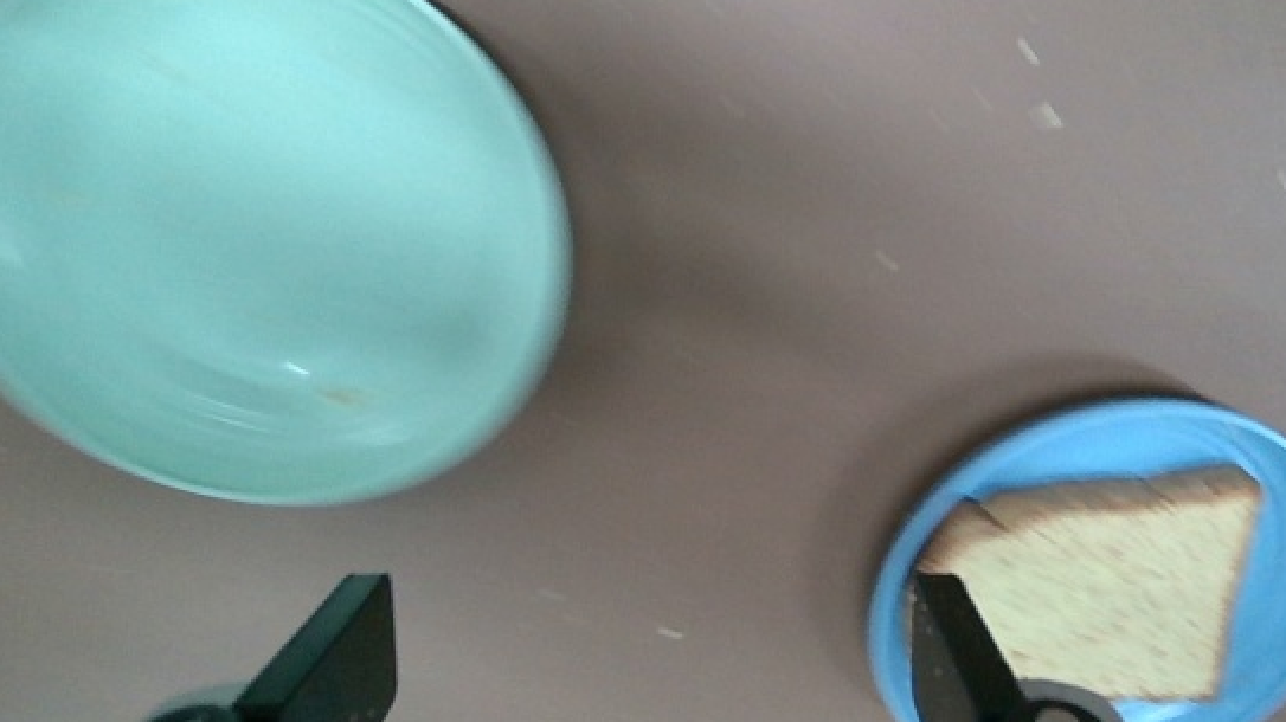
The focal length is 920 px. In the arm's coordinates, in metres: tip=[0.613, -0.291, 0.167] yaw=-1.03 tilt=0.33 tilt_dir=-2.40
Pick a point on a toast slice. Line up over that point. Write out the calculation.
Toast slice: at (1102, 583)
Going straight down, the gripper lands at: (648, 234)
Gap right in the image ≈ 0.167 m
Gap up in the image ≈ -0.138 m
Image right, in the arm's axes = (cos(yaw), sin(yaw)) = (cos(-1.03), sin(-1.03)) = (0.515, -0.857)
Image up, in the arm's axes = (-sin(yaw), cos(yaw)) = (0.857, 0.515)
Move = gap right × image right + gap up × image up = 0.167 × (0.515, -0.857) + (-0.138) × (0.857, 0.515) = (-0.032, -0.214) m
New position = tip + move = (0.613, -0.291) + (-0.032, -0.214) = (0.581, -0.505) m
Distance to move = √((-0.032)² + (-0.214)²) = 0.216 m
Already lined up (within 0.02 m)? 0.216 ≥ 0.02, so no
